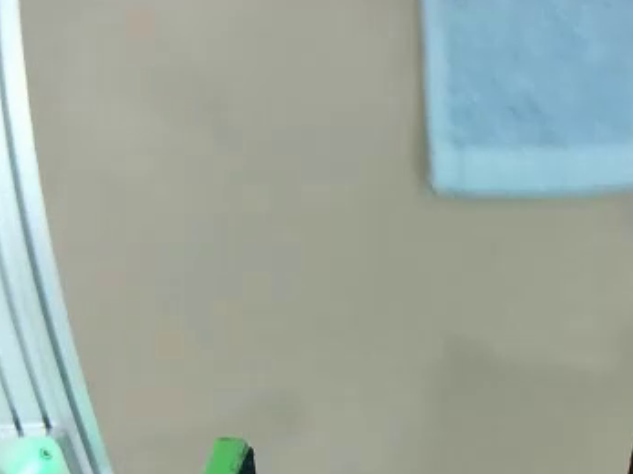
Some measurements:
The z-distance from the camera to the spot at <137, 61> is 271 millimeters.
In camera coordinates, the spot at <155, 374> has a depth of 294 millimeters.
From where the picture was taken, the spot at <26, 376> is about 465 millimeters away.
